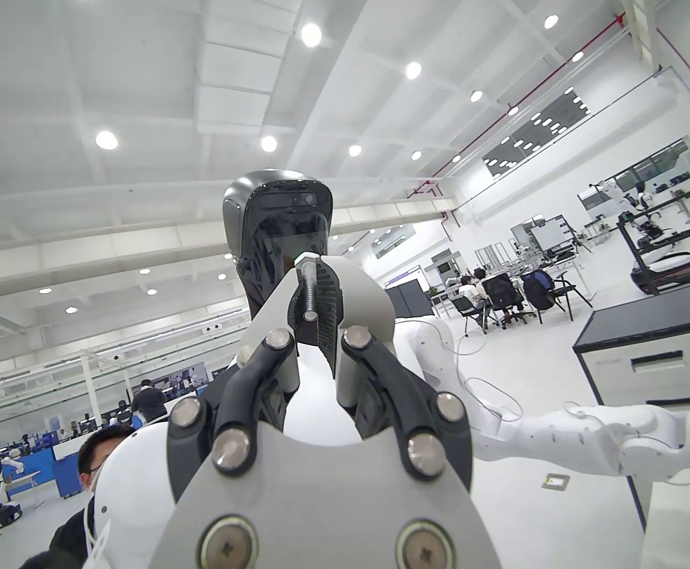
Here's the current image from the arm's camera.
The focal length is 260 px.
The direct distance between pixel (440, 266) and the high white ceiling at (162, 65) works out to 6.14 metres.
Seen from the camera, pixel (466, 96) lies at a depth of 4.55 metres.
Compared with the high white ceiling at (162, 65), pixel (440, 266) is farther from the lens by 3.76 metres.
From the camera's viewpoint, the closer of pixel (191, 139) and pixel (99, 16) is pixel (99, 16).
In this image, the depth of pixel (264, 340) is roughly 0.09 metres.
The camera is separated from pixel (360, 248) by 6.84 metres.
The estimated distance from pixel (360, 248) to pixel (99, 16) is 5.80 metres.
The straight-line distance between pixel (475, 254) and pixel (264, 340) is 7.01 metres.
